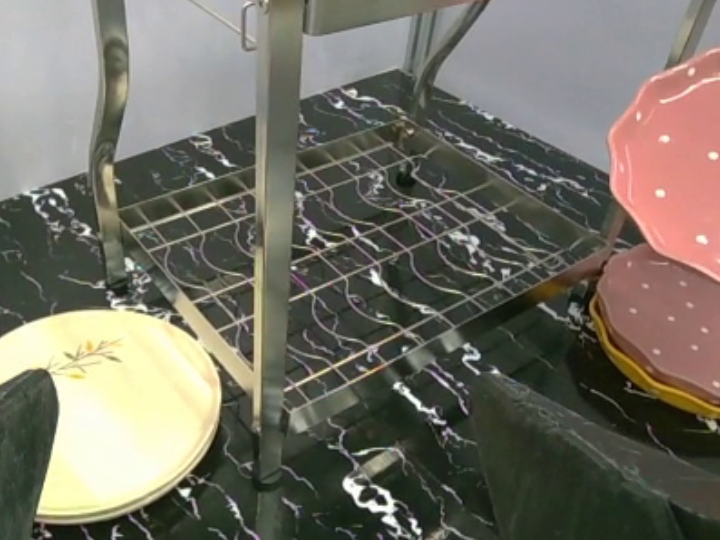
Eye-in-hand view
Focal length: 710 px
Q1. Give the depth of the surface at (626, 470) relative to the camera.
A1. The z-distance from the camera to the surface at (626, 470) is 9 cm.

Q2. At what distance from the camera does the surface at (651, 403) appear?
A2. The picture puts the surface at (651, 403) at a depth of 64 cm.

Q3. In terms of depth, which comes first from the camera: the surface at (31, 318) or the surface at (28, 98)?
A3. Of the surface at (31, 318) and the surface at (28, 98), the camera is closer to the surface at (31, 318).

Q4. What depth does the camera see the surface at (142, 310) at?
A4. The range from the camera to the surface at (142, 310) is 65 cm.

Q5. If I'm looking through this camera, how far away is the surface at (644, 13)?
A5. From the viewpoint of this photo, the surface at (644, 13) is 87 cm away.

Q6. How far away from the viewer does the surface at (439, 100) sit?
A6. The camera is separated from the surface at (439, 100) by 105 cm.

